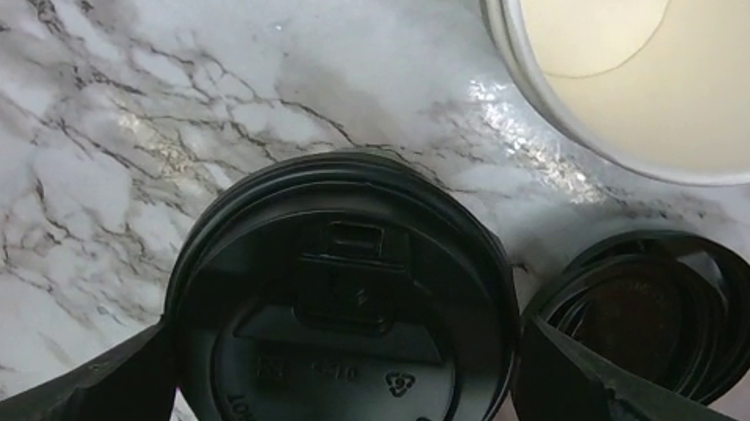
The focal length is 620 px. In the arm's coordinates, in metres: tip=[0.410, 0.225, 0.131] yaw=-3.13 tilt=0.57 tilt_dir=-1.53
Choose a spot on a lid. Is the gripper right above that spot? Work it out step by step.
Lid: pixel (344, 316)
Going straight down, the gripper lands at: (349, 334)
Offset right in the picture ≈ 0.000 m
Offset up in the picture ≈ 0.007 m
Picture right, in the arm's axes = (cos(yaw), sin(yaw)) = (cos(-3.13), sin(-3.13)) = (-1.000, -0.012)
Picture up, in the arm's axes = (-sin(yaw), cos(yaw)) = (0.012, -1.000)
Move = offset right * picture right + offset up * picture up = 0.000 * (-1.000, -0.012) + 0.007 * (0.012, -1.000) = (0.000, -0.007) m
Goal = tip + move = (0.410, 0.225) + (0.000, -0.007) = (0.410, 0.218) m
Distance to move = sqrt(0.000^2 + (-0.007)^2) = 0.007 m
Lined up (within 0.02 m)? 0.007 < 0.02, so yes
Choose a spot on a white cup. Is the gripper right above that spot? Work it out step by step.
White cup: pixel (678, 18)
Going straight down, the gripper lands at: (349, 334)
Offset right in the picture ≈ 0.104 m
Offset up in the picture ≈ 0.076 m
Picture right, in the arm's axes = (cos(yaw), sin(yaw)) = (cos(-3.13), sin(-3.13)) = (-1.000, -0.012)
Picture up, in the arm's axes = (-sin(yaw), cos(yaw)) = (0.012, -1.000)
Move = offset right * picture right + offset up * picture up = 0.104 * (-1.000, -0.012) + 0.076 * (0.012, -1.000) = (-0.103, -0.077) m
Goal = tip + move = (0.410, 0.225) + (-0.103, -0.077) = (0.307, 0.148) m
Distance to move = sqrt((-0.103)^2 + (-0.077)^2) = 0.129 m
Lined up (within 0.02 m)? 0.129 >= 0.02, so no
